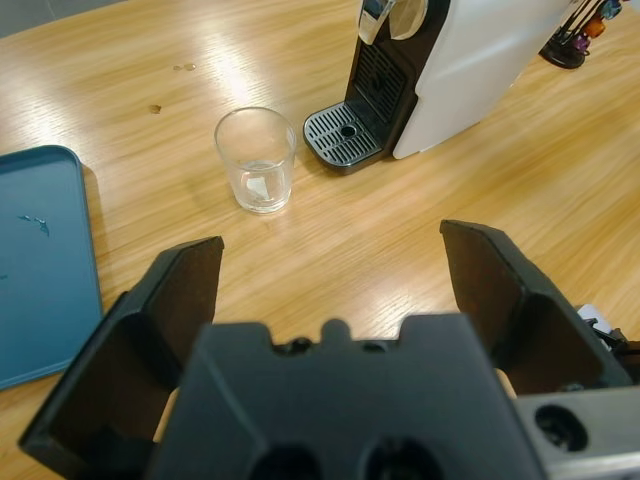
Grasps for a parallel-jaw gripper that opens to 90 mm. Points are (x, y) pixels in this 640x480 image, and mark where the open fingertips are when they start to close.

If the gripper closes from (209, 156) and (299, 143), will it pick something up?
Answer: Yes

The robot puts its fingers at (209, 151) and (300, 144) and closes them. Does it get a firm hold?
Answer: Yes

